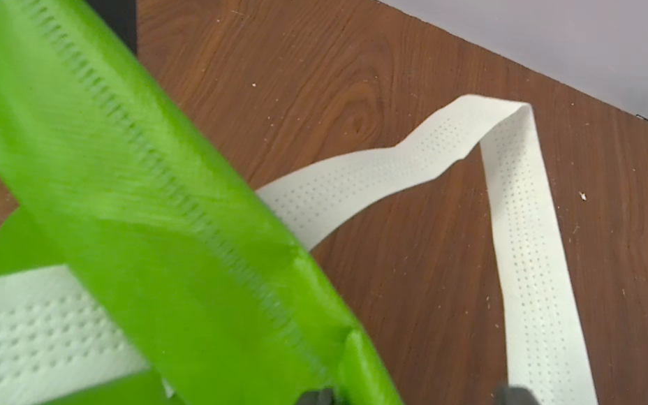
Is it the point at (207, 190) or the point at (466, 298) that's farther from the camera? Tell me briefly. Looks like the point at (466, 298).
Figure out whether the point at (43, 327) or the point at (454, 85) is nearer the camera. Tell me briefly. The point at (43, 327), by the look of it.
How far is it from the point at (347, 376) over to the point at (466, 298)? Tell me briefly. Just about 304 mm.
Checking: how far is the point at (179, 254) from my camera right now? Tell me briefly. About 96 mm.
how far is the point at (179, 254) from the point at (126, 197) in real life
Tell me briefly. It's about 14 mm.
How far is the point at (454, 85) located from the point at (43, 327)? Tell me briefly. It comes to 476 mm.
